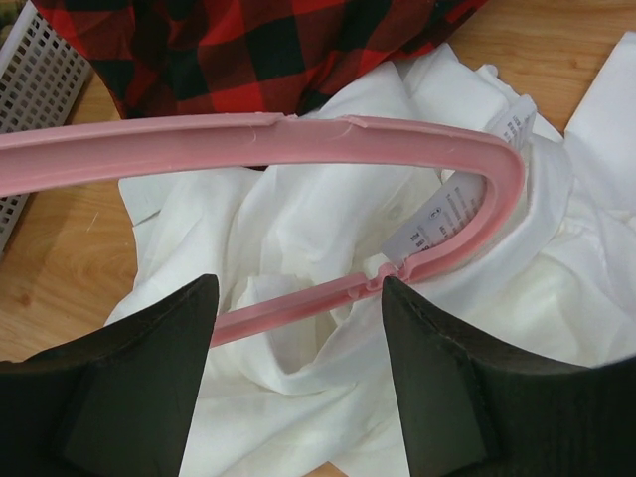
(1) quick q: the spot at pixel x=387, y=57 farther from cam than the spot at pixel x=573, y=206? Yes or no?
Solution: yes
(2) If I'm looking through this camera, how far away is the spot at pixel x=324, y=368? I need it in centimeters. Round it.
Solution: 21
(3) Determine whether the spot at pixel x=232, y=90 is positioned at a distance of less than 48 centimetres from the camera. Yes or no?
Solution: yes
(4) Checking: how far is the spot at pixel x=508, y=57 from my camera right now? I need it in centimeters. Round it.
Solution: 33
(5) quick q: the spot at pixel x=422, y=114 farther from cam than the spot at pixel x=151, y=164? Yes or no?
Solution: yes
